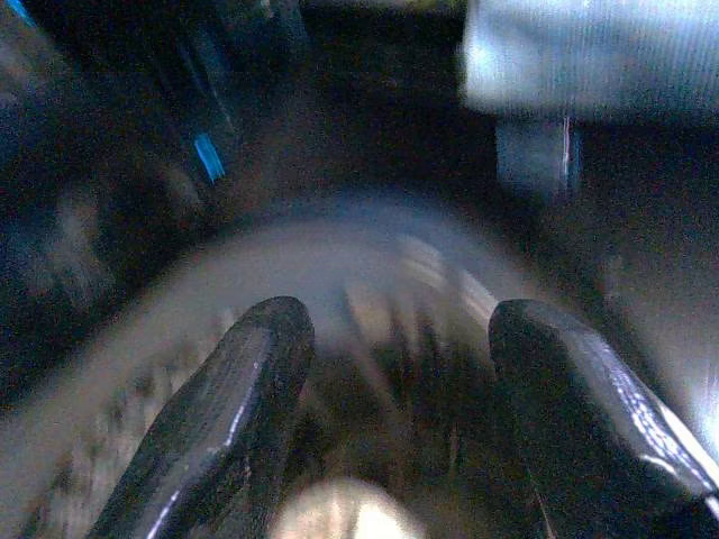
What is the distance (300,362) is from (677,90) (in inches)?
6.80

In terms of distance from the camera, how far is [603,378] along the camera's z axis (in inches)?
2.51

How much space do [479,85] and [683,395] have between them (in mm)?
158

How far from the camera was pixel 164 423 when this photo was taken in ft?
0.200

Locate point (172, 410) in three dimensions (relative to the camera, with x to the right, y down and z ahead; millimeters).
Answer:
(-26, 19, 63)

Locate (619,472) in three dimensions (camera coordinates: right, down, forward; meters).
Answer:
(0.032, 0.025, 0.057)

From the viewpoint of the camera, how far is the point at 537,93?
0.202 metres

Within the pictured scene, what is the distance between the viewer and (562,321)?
0.255ft

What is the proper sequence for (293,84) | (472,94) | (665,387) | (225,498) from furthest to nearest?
1. (293,84)
2. (472,94)
3. (665,387)
4. (225,498)

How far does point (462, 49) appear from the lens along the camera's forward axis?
0.223m

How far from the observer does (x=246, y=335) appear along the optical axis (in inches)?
2.98

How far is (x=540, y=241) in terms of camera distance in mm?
231

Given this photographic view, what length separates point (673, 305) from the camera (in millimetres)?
174

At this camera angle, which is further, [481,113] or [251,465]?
[481,113]

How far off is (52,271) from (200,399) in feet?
0.967

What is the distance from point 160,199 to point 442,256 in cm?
19.8

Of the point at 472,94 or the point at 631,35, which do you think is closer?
the point at 631,35

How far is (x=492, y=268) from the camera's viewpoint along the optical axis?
10.65 inches

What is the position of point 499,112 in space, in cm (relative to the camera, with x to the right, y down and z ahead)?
(6.6, -7.7, 21.9)

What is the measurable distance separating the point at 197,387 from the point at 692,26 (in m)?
0.196

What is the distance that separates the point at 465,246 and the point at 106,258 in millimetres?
245

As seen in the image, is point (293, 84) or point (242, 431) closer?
point (242, 431)

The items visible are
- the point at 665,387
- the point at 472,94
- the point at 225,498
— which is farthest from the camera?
the point at 472,94
